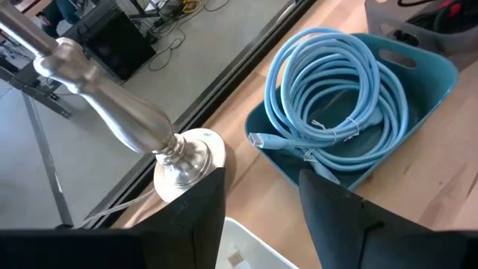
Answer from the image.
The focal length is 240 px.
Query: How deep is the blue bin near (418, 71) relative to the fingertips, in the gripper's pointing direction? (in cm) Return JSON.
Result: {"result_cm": 18.4}
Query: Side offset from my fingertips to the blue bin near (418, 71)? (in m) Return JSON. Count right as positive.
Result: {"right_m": 0.190}
